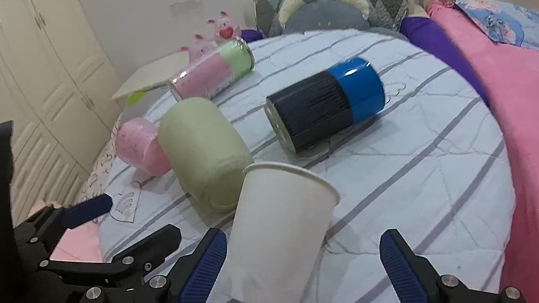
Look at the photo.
What's the minimum gripper opening that fits around the black-and-blue can at (331, 100)?
A. 6.6 inches
B. 2.3 inches
C. 3.9 inches
D. 11.1 inches
B

closer to camera: the black-and-blue can at (331, 100) or the white paper cup at (285, 204)?
A. the black-and-blue can
B. the white paper cup
B

Let me check the distance from the white paper cup at (285, 204) to the black-and-blue can at (331, 100).
A. 0.5 inches
B. 1.0 inches
C. 2.1 inches
D. 4.5 inches
D

